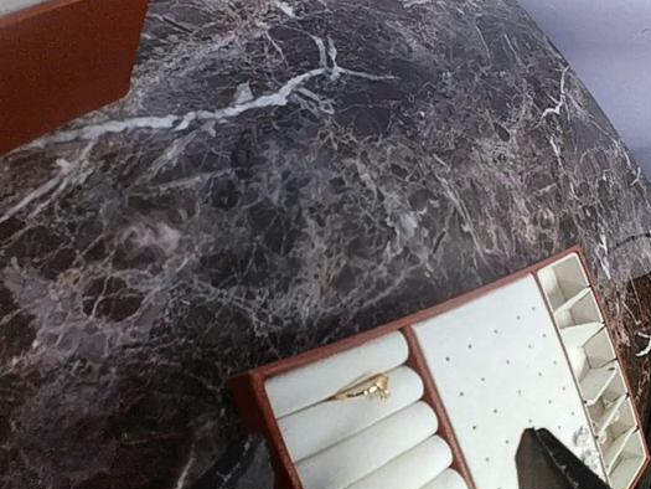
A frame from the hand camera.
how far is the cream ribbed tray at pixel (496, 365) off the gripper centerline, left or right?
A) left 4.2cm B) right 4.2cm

B

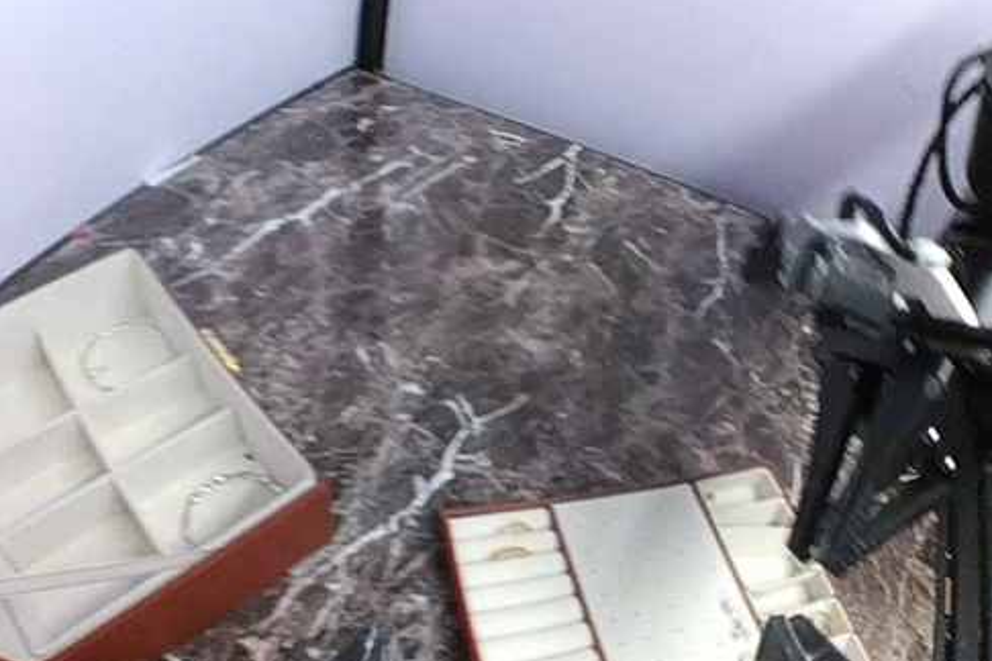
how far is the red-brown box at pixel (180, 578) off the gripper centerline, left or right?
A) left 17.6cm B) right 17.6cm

A

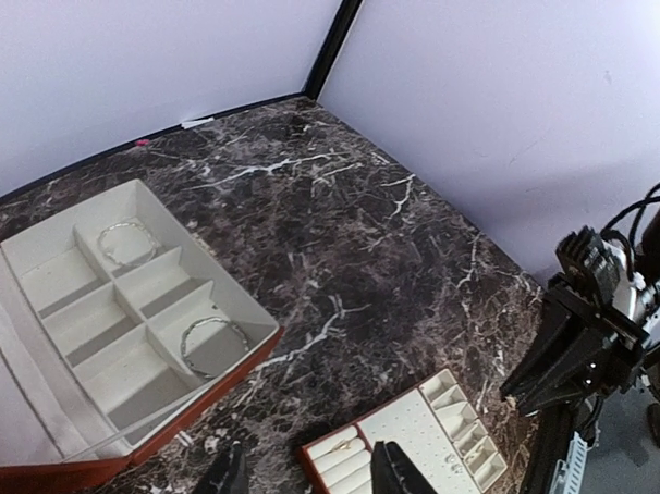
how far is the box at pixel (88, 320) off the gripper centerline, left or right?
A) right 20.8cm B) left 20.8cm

B

